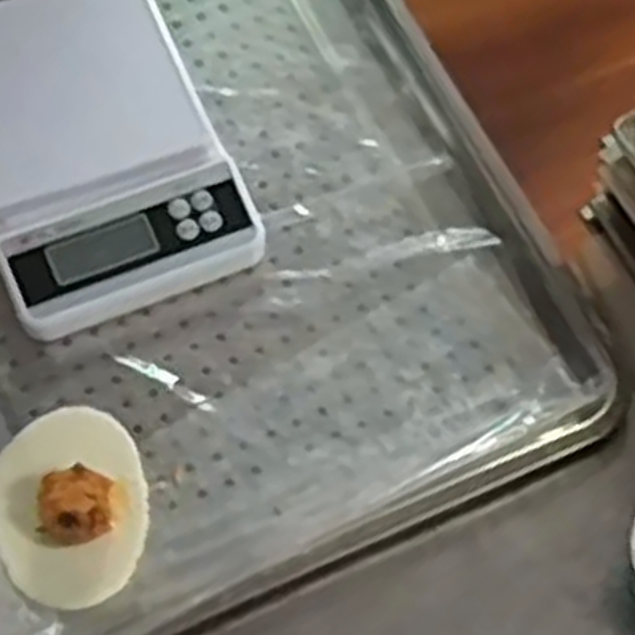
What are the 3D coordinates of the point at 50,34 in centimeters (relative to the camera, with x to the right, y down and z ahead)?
(-16.8, -17.5, 72.3)

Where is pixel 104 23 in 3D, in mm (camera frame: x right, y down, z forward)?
(-135, -184, 731)

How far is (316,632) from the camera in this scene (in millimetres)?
577

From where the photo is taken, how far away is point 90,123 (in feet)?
2.297

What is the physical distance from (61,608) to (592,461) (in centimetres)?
31.1

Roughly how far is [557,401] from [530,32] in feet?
1.850

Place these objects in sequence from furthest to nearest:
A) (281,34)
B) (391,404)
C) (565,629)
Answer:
(281,34) > (391,404) > (565,629)

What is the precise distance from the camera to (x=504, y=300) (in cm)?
68.5

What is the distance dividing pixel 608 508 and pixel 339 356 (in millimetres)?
180

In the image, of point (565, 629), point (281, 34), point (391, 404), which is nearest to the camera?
point (565, 629)

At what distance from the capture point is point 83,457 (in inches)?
24.76

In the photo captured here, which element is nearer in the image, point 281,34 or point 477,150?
point 477,150

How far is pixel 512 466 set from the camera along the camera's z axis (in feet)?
2.032

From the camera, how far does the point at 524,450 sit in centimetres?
62.3

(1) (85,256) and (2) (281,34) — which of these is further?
(2) (281,34)

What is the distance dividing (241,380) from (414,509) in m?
0.133

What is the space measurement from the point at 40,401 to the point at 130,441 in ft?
0.199

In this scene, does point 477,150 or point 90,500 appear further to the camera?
point 477,150

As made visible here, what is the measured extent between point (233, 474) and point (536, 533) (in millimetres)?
175

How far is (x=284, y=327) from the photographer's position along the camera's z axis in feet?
2.223

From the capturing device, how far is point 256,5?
2.598 feet

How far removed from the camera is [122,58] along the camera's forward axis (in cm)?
72.1

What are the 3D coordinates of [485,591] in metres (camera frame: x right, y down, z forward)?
(0.092, 0.149, 0.592)
